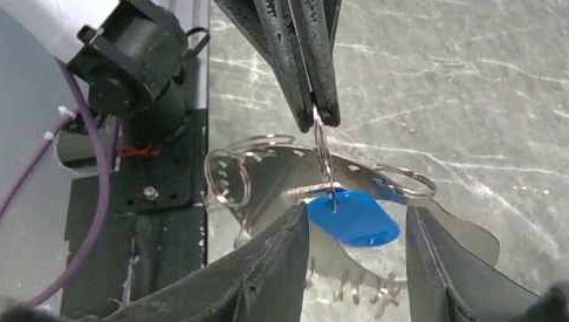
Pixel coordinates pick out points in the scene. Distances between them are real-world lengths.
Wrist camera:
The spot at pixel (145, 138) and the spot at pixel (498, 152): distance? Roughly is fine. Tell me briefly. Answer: roughly 35 cm
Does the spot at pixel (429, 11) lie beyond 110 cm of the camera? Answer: No
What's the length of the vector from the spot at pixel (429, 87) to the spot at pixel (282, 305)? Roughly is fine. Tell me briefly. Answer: That's roughly 47 cm.
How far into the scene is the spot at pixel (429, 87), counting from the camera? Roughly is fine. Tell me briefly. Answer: Roughly 54 cm from the viewpoint.
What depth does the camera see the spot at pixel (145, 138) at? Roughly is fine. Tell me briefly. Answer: The spot at pixel (145, 138) sits about 52 cm away.
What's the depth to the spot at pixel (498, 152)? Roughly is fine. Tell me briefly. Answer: That's 48 cm.
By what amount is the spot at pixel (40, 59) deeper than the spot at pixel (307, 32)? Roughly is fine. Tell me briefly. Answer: My estimate is 50 cm.
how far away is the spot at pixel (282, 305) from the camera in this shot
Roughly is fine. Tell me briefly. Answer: Estimated at 11 cm.
